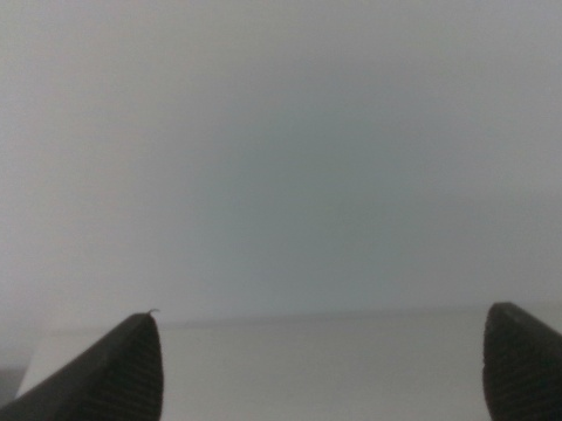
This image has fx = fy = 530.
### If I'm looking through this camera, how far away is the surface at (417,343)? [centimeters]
It's 65.0cm away.

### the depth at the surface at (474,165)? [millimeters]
612mm, roughly.

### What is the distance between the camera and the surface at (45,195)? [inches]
Roughly 23.1in.

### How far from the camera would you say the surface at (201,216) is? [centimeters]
It's 61.8cm away.

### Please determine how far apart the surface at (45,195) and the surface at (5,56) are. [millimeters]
It's about 146mm.

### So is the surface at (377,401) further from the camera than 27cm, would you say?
Yes.

